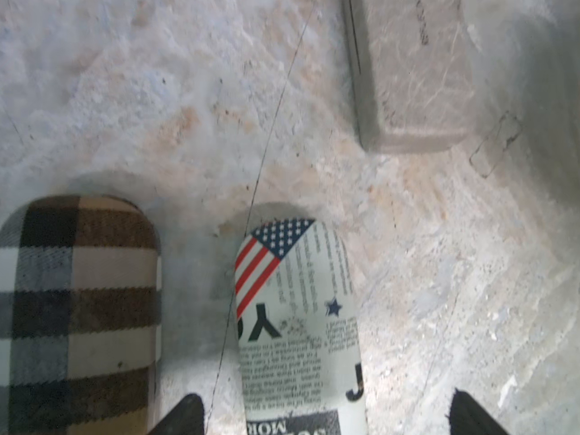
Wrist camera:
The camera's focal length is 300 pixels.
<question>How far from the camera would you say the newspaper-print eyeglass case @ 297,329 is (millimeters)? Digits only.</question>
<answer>146</answer>
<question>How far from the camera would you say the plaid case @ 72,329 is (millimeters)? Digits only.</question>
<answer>132</answer>
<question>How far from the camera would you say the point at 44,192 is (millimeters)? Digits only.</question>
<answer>177</answer>
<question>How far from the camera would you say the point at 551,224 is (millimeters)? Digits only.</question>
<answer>203</answer>
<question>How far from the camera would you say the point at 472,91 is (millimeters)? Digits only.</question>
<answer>171</answer>
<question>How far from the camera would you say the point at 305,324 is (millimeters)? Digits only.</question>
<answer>146</answer>
